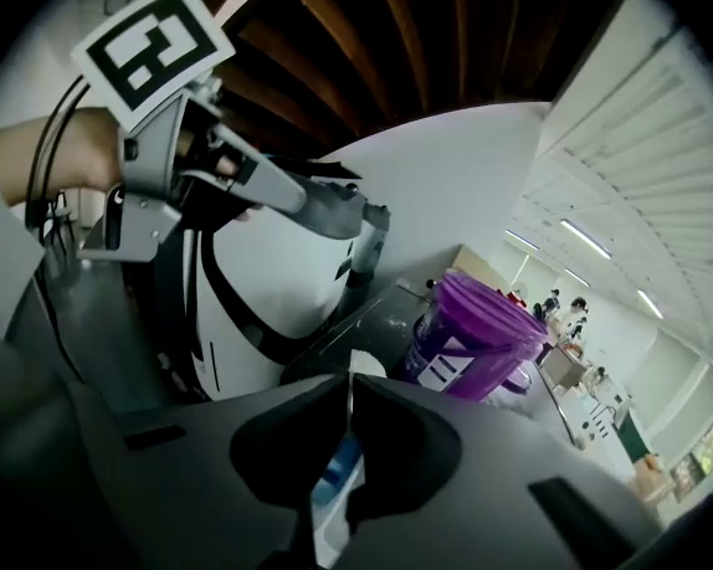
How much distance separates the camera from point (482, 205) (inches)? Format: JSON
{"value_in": 46.8}

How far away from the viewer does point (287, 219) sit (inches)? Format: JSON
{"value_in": 13.5}

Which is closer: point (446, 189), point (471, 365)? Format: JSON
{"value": "point (471, 365)"}

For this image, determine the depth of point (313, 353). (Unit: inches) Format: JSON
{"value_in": 9.7}

